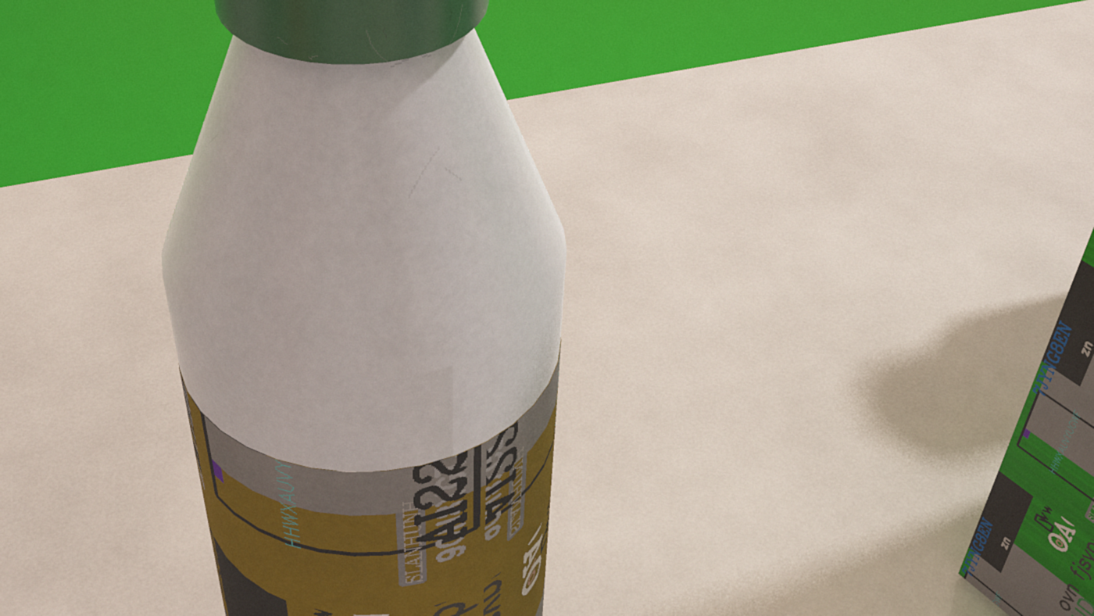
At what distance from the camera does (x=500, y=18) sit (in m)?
1.70

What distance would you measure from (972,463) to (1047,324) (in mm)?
58

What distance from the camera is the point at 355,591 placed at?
0.562 feet

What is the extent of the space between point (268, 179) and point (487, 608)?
0.242 ft

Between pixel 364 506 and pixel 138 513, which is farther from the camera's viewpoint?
pixel 138 513

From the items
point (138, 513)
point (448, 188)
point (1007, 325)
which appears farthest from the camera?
point (1007, 325)

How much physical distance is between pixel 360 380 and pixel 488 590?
0.05 metres

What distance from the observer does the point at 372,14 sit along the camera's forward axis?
0.426ft

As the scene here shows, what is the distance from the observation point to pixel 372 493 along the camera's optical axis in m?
0.16

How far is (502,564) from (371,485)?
0.099 feet

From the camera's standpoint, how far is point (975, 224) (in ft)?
1.18

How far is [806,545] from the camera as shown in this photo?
27.0 cm

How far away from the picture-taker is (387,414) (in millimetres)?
151

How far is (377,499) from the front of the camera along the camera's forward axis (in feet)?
0.53

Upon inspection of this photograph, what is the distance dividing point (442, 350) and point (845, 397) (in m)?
0.18

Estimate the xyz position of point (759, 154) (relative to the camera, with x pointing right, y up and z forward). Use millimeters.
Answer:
(62, 45, 382)

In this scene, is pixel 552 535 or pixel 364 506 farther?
pixel 552 535

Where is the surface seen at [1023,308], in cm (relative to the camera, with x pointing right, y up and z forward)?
(12.1, 0.0, 33.2)

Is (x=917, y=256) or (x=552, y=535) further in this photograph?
(x=917, y=256)

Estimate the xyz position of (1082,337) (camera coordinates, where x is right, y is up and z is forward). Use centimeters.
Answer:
(9.0, -0.5, 21.8)

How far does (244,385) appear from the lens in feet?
0.50

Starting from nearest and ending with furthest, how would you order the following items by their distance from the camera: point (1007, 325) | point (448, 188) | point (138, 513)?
point (448, 188) → point (138, 513) → point (1007, 325)

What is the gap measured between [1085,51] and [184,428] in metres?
0.32
